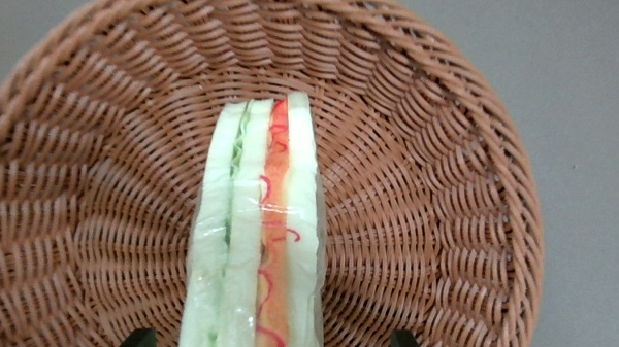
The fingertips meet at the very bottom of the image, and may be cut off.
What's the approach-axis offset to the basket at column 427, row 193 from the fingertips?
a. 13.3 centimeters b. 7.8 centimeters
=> b
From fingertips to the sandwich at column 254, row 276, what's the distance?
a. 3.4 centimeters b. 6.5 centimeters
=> a
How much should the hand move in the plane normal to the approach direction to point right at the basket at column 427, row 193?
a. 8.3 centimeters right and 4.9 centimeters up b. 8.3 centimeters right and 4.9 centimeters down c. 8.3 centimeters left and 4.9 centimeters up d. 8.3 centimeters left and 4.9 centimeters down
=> a
